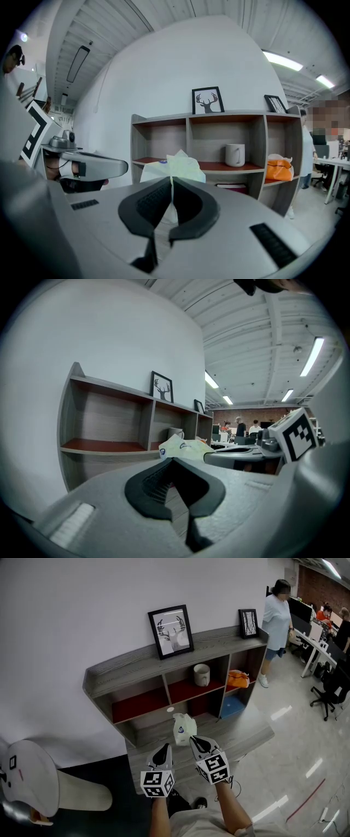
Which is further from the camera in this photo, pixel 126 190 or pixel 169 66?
pixel 169 66

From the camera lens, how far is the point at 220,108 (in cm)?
35.4

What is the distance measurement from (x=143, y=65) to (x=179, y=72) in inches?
17.29

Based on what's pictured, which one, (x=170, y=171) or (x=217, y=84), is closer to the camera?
(x=170, y=171)

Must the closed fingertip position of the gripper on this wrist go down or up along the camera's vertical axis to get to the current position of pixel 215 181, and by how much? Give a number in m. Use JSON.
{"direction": "down", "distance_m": 0.181}

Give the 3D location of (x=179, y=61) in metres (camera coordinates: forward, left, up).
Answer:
(0.493, -0.040, 0.574)

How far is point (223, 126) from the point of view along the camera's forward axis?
1.268 ft

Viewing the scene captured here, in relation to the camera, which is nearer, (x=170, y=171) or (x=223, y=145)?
(x=170, y=171)

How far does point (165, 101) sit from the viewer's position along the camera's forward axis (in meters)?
0.510

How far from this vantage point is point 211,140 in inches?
15.99

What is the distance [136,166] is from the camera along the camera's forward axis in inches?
17.24

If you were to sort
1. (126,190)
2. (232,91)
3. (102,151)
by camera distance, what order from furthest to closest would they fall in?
(102,151)
(232,91)
(126,190)

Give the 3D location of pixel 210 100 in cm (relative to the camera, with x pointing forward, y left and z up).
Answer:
(38.7, -18.5, 19.2)

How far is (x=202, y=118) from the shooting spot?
0.324 meters

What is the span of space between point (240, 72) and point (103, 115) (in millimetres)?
1358

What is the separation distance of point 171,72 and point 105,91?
1.013 metres

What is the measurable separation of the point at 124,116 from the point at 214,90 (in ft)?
2.329

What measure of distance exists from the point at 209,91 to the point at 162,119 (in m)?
0.310

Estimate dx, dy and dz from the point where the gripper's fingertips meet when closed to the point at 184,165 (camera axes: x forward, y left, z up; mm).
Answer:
(18, -22, 9)

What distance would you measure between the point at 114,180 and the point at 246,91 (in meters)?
1.259

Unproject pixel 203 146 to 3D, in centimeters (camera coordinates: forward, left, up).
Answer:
(41.8, -15.4, -4.9)

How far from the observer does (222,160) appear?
380 mm

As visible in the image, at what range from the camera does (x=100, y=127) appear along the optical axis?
2.675 feet

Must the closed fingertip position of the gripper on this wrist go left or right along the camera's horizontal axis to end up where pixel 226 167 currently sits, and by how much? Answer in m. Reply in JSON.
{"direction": "right", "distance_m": 0.213}

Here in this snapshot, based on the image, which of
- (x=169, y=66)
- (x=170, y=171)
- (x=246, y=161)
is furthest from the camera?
(x=169, y=66)

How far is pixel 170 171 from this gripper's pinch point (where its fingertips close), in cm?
1.3

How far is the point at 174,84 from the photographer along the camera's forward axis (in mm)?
495
